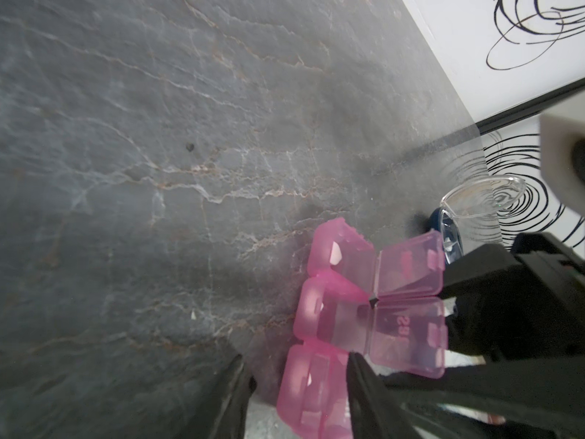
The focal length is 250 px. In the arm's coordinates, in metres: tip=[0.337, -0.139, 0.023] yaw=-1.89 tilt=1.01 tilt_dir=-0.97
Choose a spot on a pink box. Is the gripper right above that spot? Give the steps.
Pink box: pixel (332, 315)
Spot straight below the gripper: (268, 353)
Offset right in the picture ≈ 0.020 m
Offset up in the picture ≈ 0.015 m
Picture right, in the arm's axes = (cos(yaw), sin(yaw)) = (cos(-1.89), sin(-1.89)) = (-0.314, -0.949)
Picture up, in the arm's axes = (-sin(yaw), cos(yaw)) = (0.949, -0.314)
Move = offset right × picture right + offset up × picture up = 0.020 × (-0.314, -0.949) + 0.015 × (0.949, -0.314) = (0.008, -0.024) m
Goal = tip + move = (0.337, -0.139) + (0.008, -0.024) = (0.345, -0.163) m
Length of the move = √(0.008² + (-0.024)²) = 0.025 m
Lined up (within 0.02 m)? 0.025 ≥ 0.02, so no
